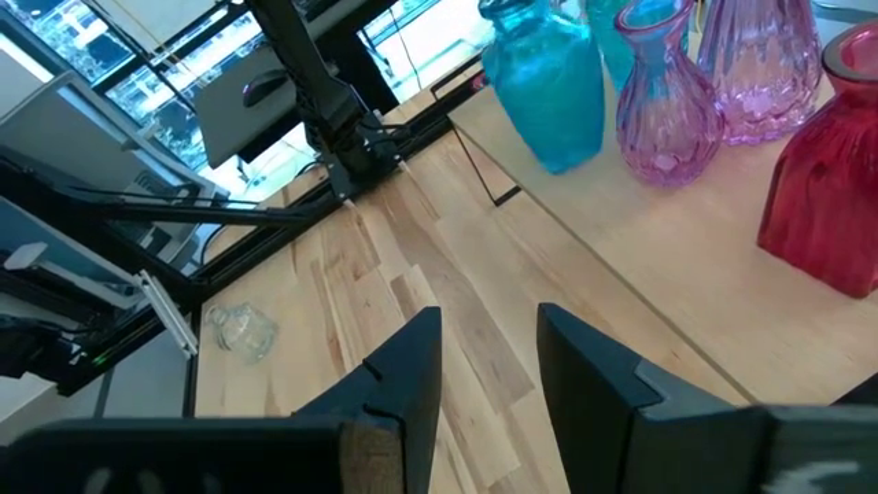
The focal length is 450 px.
Q: Would the smaller pink vase at pixel <668, 117> survive a crop that discards everything to the right of the gripper?
a. yes b. no
A: b
Q: If this photo were rotated 90 degrees clockwise, would the red vase at pixel <818, 231> end up nearer the top or bottom?
a. top b. bottom
A: b
Q: Treating the picture as a map oriented with north at the top, which is further south: the smaller pink vase at pixel <668, 117> or the red vase at pixel <818, 231>?
a. the red vase b. the smaller pink vase
A: a
Q: Imagine a barrier running down the right edge of the frame. Which would be nearer to it sideways, the smaller pink vase at pixel <668, 117> or the red vase at pixel <818, 231>?
a. the red vase b. the smaller pink vase
A: a
